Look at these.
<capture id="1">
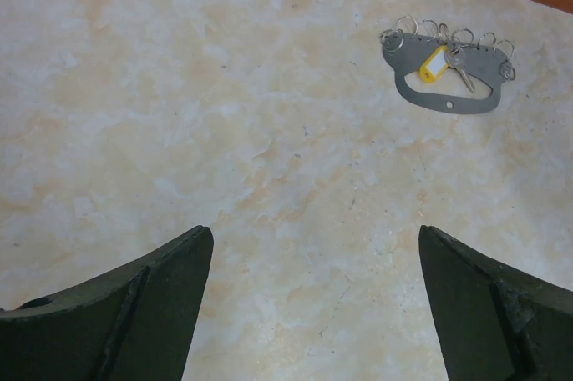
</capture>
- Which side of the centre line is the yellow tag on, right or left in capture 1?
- right
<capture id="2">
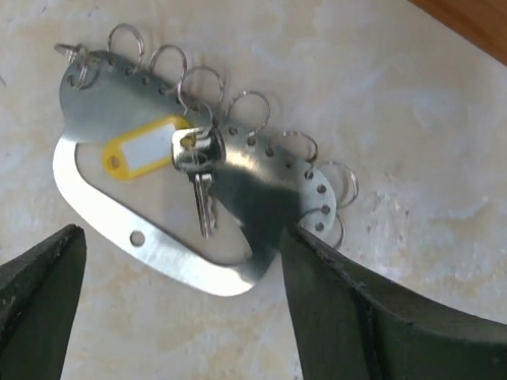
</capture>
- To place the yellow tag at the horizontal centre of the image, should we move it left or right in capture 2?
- right
